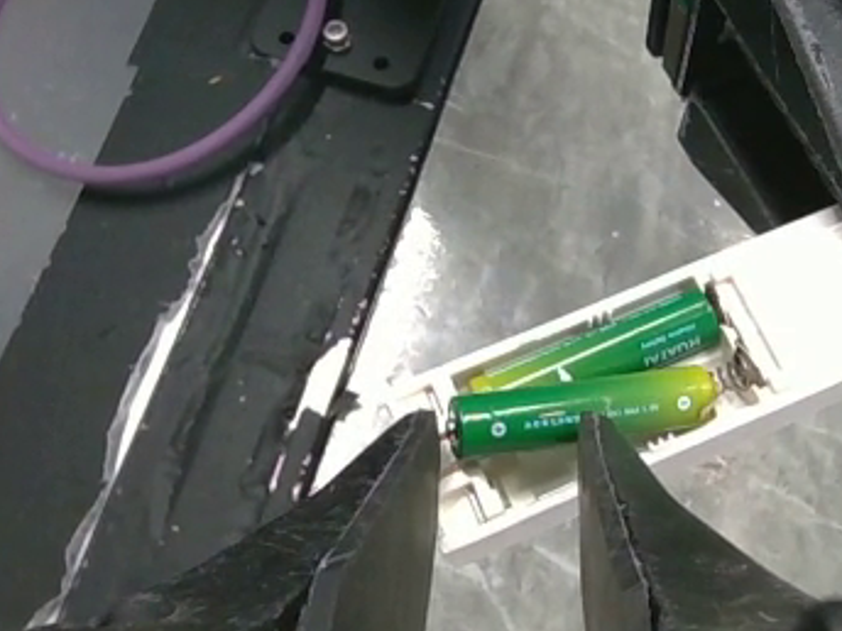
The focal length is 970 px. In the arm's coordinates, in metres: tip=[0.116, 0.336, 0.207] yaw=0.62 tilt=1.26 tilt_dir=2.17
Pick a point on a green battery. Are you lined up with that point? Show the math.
Green battery: at (664, 399)
Where the gripper would land if lowered straight down: (504, 443)
Offset right in the picture ~ 0.026 m
Offset up in the picture ~ 0.007 m
Picture right, in the arm's axes = (cos(yaw), sin(yaw)) = (cos(0.62), sin(0.62)) = (0.814, 0.581)
Picture up, in the arm's axes = (-sin(yaw), cos(yaw)) = (-0.581, 0.814)
Move = offset right * picture right + offset up * picture up = 0.026 * (0.814, 0.581) + 0.007 * (-0.581, 0.814) = (0.017, 0.021) m
Target = tip + move = (0.116, 0.336) + (0.017, 0.021) = (0.133, 0.357) m
Length of the move = sqrt(0.017**2 + 0.021**2) = 0.027 m
Lined up (within 0.02 m)? 0.027 >= 0.02, so no
